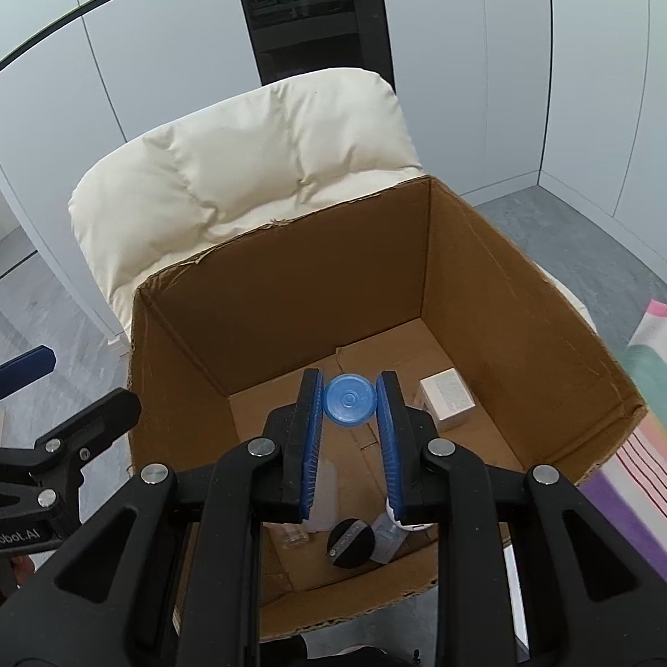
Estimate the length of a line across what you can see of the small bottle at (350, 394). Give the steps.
Actual span ≈ 2.0 cm
Opposite edges: (350, 373), (350, 427)
Span in pixels = 427 − 373 = 54 px
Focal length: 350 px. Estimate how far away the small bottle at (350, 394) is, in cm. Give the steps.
Distance = focal length × actual span / span in pixels = 350 × 2.0 / 54 = 13.0 cm
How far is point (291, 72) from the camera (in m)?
0.760
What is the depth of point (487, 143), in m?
1.152
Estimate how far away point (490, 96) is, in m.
1.020
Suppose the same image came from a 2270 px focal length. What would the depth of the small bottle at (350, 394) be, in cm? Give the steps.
Distance = focal length × actual span / span in pixels = 2270 × 2.0 / 54 = 84.1 cm
